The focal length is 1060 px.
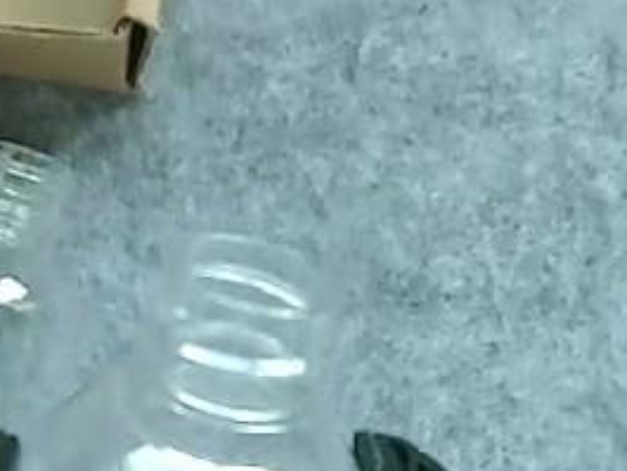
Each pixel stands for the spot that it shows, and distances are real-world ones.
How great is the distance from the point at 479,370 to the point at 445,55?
0.224ft

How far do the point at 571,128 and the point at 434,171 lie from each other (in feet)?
0.106

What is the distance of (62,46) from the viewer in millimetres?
190

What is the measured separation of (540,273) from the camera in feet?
0.763

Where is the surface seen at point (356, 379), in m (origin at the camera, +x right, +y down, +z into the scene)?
(0.009, 0.030, 0.223)

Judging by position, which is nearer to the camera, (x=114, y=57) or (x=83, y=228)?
(x=114, y=57)

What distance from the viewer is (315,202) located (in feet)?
0.742

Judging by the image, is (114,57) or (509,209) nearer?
(114,57)

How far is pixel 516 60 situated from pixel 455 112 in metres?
0.018

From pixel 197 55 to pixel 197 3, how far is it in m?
0.011

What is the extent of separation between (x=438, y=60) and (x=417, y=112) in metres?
0.013

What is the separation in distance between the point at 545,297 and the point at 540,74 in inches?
1.92

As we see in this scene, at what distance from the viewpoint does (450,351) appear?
227 millimetres

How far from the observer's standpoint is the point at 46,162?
20.7cm

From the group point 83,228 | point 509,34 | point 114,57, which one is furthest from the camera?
point 509,34

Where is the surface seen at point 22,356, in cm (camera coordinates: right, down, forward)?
(-5.9, 2.4, 21.0)

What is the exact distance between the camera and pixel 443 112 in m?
0.234

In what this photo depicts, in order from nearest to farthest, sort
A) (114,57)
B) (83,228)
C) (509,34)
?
(114,57) < (83,228) < (509,34)

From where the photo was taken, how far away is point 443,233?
23.0cm

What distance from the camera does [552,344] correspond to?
0.231m

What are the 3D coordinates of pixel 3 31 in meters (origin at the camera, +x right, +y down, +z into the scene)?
(-0.054, -0.036, 0.183)

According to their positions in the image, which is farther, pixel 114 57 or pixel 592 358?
pixel 592 358

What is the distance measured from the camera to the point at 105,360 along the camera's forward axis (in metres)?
0.213
